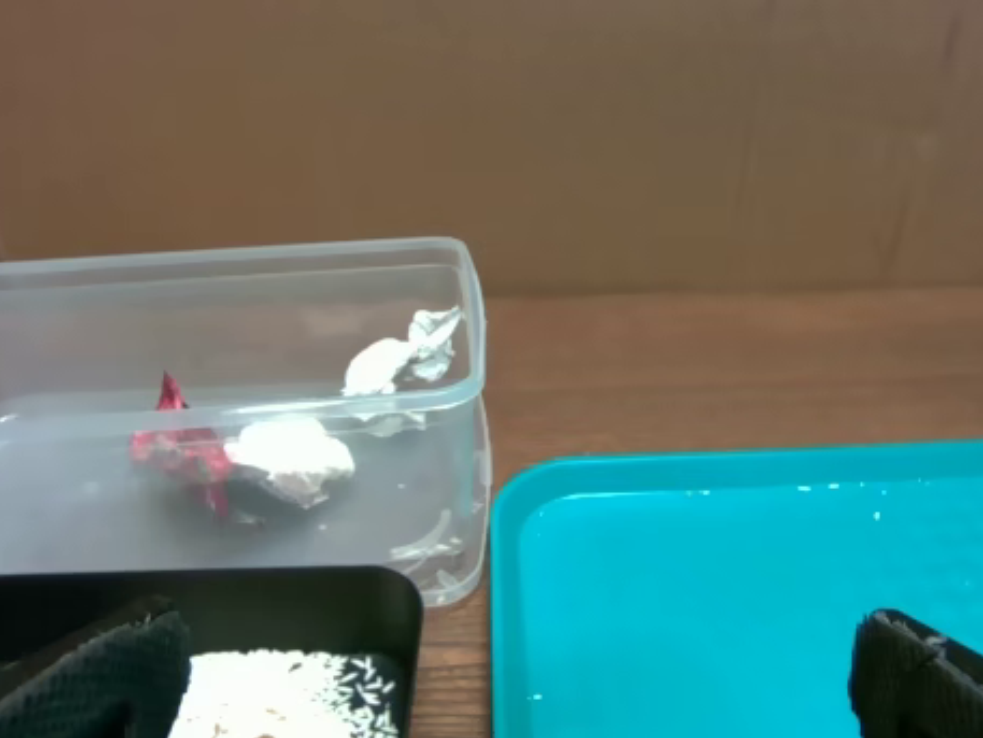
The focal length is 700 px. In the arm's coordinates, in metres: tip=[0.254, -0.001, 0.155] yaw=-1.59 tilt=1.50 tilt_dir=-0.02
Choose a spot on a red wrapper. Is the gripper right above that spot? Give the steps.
Red wrapper: at (183, 452)
Spot straight below the gripper: below the image
Offset right in the image ≈ -0.133 m
Offset up in the image ≈ 0.155 m
Image right, in the arm's axes = (cos(yaw), sin(yaw)) = (cos(-1.59), sin(-1.59)) = (-0.019, -1.000)
Image up, in the arm's axes = (-sin(yaw), cos(yaw)) = (1.000, -0.019)
Move = offset right * image right + offset up * image up = -0.133 * (-0.019, -1.000) + 0.155 * (1.000, -0.019) = (0.158, 0.130) m
Goal = tip + move = (0.254, -0.001) + (0.158, 0.130) = (0.412, 0.129) m
Length of the move = sqrt(0.158^2 + 0.130^2) = 0.205 m
Lined up (within 0.02 m)? 0.205 >= 0.02, so no
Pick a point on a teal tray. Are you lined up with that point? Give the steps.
Teal tray: at (695, 569)
Spot straight below the gripper: below the image
Offset right in the image ≈ 0.080 m
Offset up in the image ≈ 0.175 m
Image right, in the arm's axes = (cos(yaw), sin(yaw)) = (cos(-1.59), sin(-1.59)) = (-0.019, -1.000)
Image up, in the arm's axes = (-sin(yaw), cos(yaw)) = (1.000, -0.019)
Move = offset right * image right + offset up * image up = 0.080 * (-0.019, -1.000) + 0.175 * (1.000, -0.019) = (0.173, -0.083) m
Goal = tip + move = (0.254, -0.001) + (0.173, -0.083) = (0.427, -0.084) m
Length of the move = sqrt(0.173^2 + (-0.083)^2) = 0.192 m
Lined up (within 0.02 m)? 0.192 >= 0.02, so no
